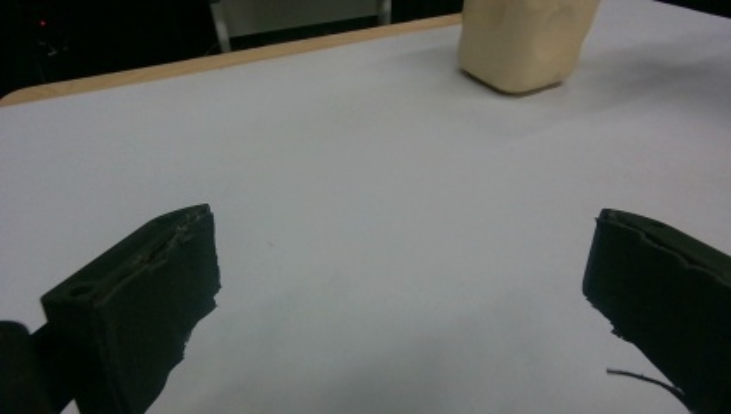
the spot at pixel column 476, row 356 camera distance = 14.8 cm
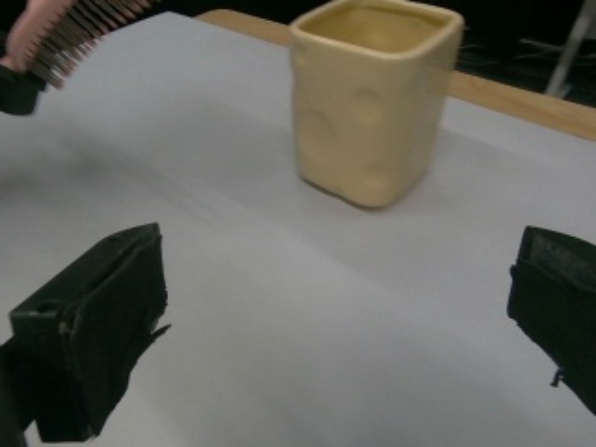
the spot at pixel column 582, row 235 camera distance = 25.8 cm
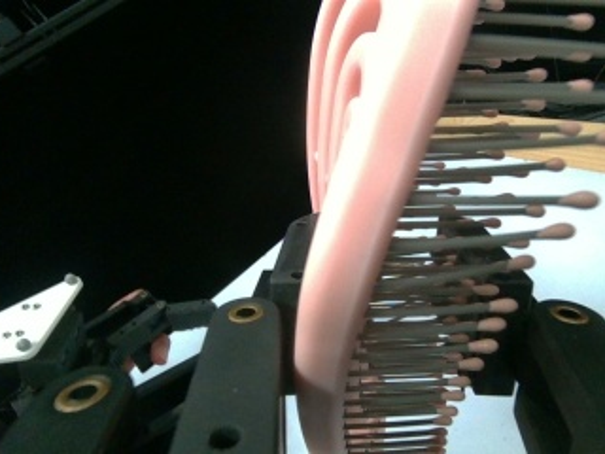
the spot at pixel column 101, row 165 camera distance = 102.9 cm
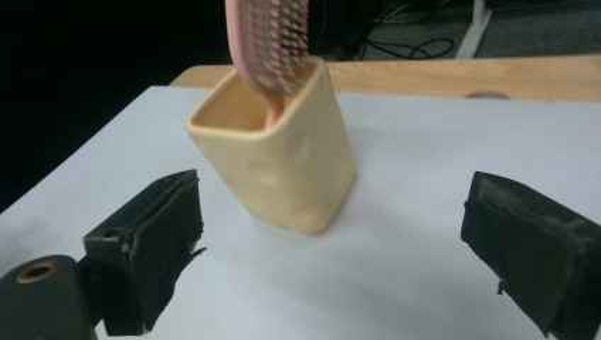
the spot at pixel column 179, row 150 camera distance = 39.5 cm
